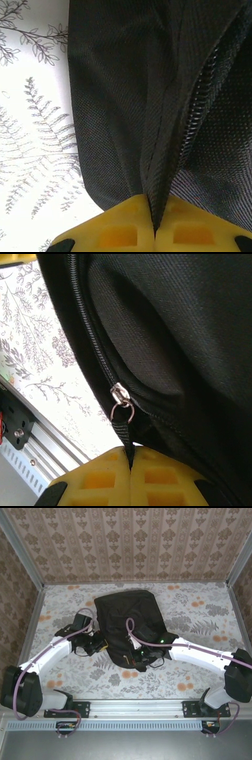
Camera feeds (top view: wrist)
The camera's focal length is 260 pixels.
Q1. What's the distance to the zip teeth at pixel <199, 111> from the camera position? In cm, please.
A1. approximately 7.1 centimeters

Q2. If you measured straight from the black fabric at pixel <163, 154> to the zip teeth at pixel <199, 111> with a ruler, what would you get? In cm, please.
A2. approximately 1.6 centimeters

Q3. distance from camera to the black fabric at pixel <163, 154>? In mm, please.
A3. approximately 75 millimeters

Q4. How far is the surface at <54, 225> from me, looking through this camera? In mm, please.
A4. approximately 203 millimeters

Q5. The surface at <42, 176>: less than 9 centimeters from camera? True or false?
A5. false

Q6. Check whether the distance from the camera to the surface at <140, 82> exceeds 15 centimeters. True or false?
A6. false

